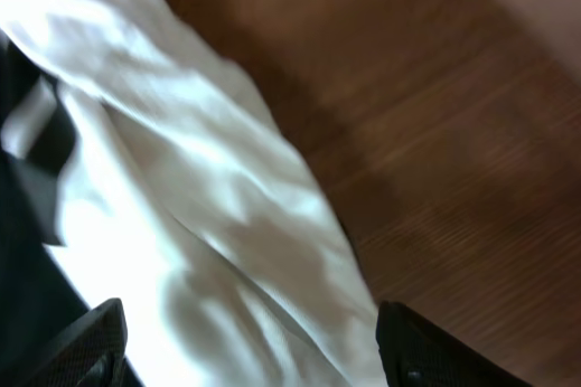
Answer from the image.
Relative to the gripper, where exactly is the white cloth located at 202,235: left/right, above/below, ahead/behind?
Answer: Left 0.019 m, up 0.006 m and forward 0.031 m
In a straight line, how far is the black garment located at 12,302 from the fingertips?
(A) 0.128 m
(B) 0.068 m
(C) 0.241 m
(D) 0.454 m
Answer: (A)
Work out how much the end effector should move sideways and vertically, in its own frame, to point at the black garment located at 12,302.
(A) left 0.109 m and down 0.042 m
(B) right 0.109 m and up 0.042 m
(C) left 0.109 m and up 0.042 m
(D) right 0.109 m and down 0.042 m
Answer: (A)
